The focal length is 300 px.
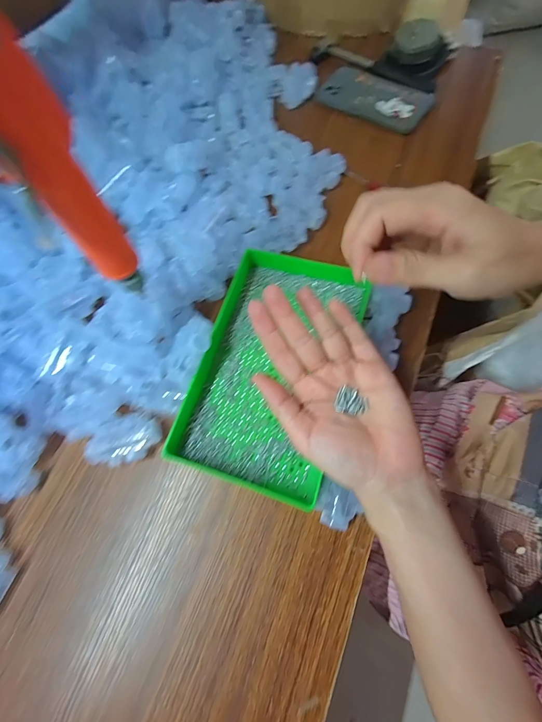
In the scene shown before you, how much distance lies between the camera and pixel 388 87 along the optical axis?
1.477ft

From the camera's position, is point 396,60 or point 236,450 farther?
point 396,60

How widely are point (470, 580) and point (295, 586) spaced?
14.7cm

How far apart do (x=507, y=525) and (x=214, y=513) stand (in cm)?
29.7

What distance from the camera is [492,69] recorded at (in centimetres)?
44.7

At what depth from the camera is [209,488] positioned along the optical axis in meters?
0.307

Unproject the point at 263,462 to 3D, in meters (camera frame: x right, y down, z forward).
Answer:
(-0.007, 0.100, 0.299)

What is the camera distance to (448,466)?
367mm

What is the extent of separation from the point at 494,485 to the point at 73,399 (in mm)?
463

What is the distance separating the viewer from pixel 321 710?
0.241m

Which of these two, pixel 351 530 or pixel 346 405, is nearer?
pixel 346 405

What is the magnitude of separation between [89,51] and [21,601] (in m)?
0.685

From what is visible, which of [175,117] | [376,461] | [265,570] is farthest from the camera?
[175,117]

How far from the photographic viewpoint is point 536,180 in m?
0.472

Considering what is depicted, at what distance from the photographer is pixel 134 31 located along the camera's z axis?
0.475 meters

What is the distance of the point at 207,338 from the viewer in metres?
0.306

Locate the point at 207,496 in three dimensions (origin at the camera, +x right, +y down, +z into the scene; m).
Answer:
(-0.064, 0.136, 0.305)

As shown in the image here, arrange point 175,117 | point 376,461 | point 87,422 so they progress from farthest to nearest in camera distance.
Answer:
point 175,117 > point 87,422 > point 376,461

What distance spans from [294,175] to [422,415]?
35.7 centimetres

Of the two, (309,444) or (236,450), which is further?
(236,450)

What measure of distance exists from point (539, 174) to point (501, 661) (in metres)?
0.621

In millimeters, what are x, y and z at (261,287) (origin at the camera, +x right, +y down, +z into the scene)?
(-11, -89, 365)

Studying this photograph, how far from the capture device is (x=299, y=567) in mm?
277
